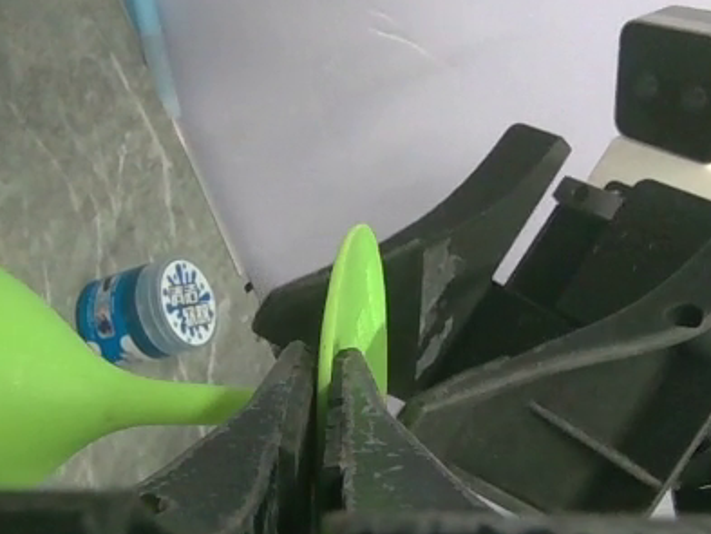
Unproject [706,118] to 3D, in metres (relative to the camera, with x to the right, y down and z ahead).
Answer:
(0.108, -0.046, 0.239)

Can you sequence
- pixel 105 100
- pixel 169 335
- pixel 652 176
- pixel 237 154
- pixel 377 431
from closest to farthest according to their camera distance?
pixel 377 431 < pixel 652 176 < pixel 169 335 < pixel 105 100 < pixel 237 154

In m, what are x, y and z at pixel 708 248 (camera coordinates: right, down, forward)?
(0.092, -0.005, 0.202)

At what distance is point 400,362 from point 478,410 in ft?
0.215

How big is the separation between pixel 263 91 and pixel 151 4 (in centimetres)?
12.4

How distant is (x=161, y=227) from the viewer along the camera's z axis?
62.6 cm

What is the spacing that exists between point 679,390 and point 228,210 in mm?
595

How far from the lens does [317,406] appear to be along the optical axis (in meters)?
0.115

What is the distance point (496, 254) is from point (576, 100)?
1.371ft

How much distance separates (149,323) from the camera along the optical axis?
495 mm

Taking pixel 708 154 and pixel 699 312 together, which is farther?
pixel 708 154

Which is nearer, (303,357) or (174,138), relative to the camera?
(303,357)

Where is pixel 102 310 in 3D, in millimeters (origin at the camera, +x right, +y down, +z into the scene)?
(-165, 28, 508)

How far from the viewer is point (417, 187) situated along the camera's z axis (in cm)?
68.8

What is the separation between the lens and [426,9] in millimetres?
629

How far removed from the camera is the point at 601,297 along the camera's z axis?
230mm

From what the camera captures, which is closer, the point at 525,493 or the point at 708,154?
the point at 525,493

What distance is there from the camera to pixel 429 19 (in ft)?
2.066

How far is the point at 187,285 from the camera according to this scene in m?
0.517

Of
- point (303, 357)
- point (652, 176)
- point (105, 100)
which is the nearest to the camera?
point (303, 357)

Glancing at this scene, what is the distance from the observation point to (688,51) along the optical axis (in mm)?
237

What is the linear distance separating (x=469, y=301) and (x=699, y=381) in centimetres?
7.2

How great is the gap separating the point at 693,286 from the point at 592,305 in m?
0.041
